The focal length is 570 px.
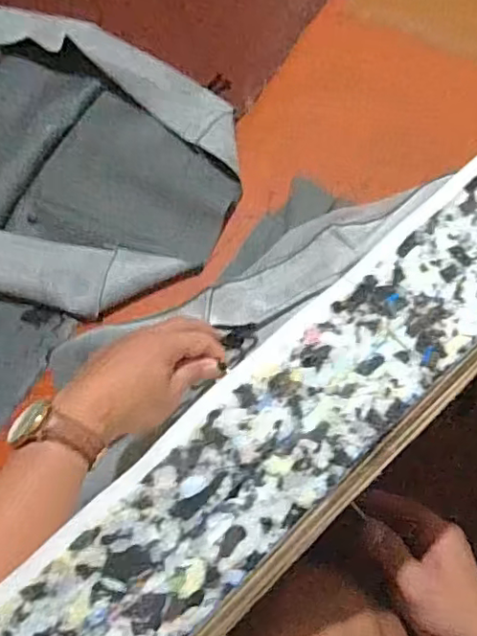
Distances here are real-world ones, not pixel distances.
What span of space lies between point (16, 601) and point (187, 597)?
8.5 cm

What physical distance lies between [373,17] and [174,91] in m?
0.379

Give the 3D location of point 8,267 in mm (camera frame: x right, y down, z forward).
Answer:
(-329, -62, 930)

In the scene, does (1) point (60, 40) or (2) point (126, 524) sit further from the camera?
(1) point (60, 40)

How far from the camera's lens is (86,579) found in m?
0.301

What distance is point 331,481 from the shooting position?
1.038 ft

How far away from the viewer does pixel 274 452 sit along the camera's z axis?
32.3 cm

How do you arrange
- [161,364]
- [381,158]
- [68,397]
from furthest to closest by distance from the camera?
1. [381,158]
2. [161,364]
3. [68,397]

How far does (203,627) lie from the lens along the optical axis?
0.971ft

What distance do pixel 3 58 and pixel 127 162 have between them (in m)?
0.287

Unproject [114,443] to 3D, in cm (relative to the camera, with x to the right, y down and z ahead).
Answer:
(-9.2, 10.0, 44.7)

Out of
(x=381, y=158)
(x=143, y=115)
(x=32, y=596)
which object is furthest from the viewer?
(x=143, y=115)

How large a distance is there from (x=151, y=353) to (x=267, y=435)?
19.0 centimetres

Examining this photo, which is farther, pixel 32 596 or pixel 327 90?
pixel 327 90

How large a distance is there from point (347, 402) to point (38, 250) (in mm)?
706

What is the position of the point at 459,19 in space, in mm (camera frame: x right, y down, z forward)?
(383, -497, 1013)

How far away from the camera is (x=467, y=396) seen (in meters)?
0.824

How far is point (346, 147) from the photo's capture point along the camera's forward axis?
0.965m

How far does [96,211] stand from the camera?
998 mm

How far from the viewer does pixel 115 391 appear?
0.459 m

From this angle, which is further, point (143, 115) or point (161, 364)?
point (143, 115)

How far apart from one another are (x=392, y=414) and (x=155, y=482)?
0.462ft

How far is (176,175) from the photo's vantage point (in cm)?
99.8
